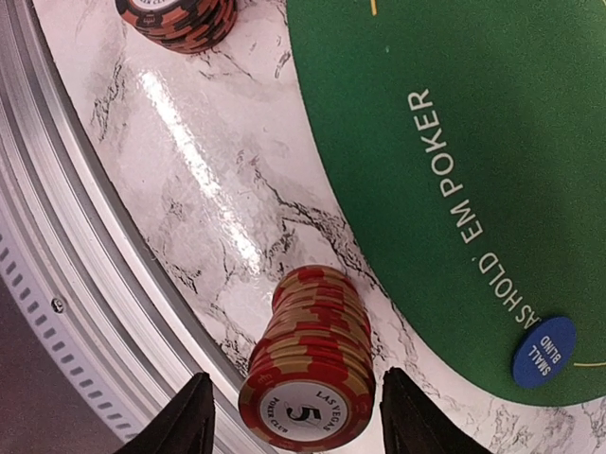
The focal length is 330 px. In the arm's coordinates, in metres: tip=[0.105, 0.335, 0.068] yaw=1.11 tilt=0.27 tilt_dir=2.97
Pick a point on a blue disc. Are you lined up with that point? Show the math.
Blue disc: at (543, 354)
Going straight down, the gripper lands at: (299, 390)
Gap right in the picture ≈ 0.139 m
Gap up in the picture ≈ -0.034 m (as if seen from straight overhead; perspective puts the point's pixel above the landing spot)
Picture right, in the arm's axes = (cos(yaw), sin(yaw)) = (cos(1.11), sin(1.11)) = (0.445, 0.896)
Picture up, in the arm's axes = (-sin(yaw), cos(yaw)) = (-0.896, 0.445)
Move = gap right × picture right + gap up × picture up = 0.139 × (0.445, 0.896) + (-0.034) × (-0.896, 0.445) = (0.092, 0.109) m
Goal = tip + move = (0.105, 0.335) + (0.092, 0.109) = (0.197, 0.444) m
Distance to move = √(0.092² + 0.109²) = 0.143 m
Lined up (within 0.02 m)? 0.143 ≥ 0.02, so no
